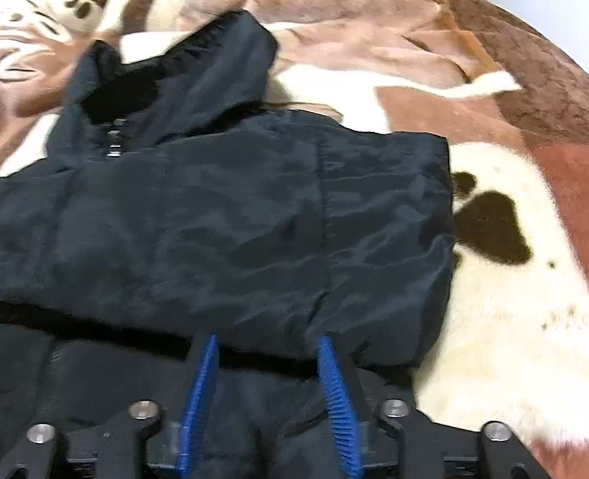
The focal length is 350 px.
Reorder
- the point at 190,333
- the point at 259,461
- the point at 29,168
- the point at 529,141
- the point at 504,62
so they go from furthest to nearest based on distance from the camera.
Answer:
the point at 504,62 > the point at 29,168 > the point at 529,141 > the point at 190,333 > the point at 259,461

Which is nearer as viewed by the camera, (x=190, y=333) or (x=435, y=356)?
(x=190, y=333)

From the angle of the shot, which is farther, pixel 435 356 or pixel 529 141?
pixel 529 141

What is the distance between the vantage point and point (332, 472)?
0.14 metres

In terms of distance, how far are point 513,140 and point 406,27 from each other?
370 millimetres

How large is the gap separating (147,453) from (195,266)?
126 millimetres

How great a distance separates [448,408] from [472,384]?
0.02 meters

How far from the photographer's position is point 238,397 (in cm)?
16.8

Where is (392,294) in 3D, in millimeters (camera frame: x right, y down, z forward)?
(52, 29, 178)

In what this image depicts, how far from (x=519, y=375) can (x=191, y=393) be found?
0.20 m

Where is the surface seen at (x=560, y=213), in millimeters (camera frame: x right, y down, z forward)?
(224, -24, 230)

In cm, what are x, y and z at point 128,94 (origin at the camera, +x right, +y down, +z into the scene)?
(-16.4, -14.9, 30.2)

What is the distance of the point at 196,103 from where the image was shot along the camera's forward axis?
0.29m

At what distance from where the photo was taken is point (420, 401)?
187 millimetres

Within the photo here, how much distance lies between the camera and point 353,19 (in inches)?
21.62

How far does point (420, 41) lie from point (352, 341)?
1.686 feet

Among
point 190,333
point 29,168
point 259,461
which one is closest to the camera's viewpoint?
point 259,461

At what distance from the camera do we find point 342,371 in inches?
3.48

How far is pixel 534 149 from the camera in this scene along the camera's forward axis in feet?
0.89

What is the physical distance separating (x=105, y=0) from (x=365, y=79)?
24.04 inches

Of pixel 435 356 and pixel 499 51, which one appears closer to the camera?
pixel 435 356

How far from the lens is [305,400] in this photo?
0.17 meters

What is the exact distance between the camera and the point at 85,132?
0.32 metres
